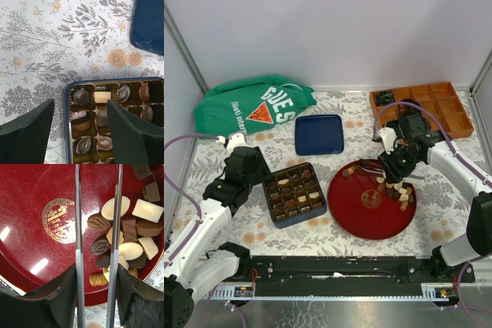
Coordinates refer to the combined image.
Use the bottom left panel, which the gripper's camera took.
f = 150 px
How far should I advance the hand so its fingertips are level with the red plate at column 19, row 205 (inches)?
4.5 inches
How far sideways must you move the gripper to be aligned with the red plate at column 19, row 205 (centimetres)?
left: 12.0 centimetres
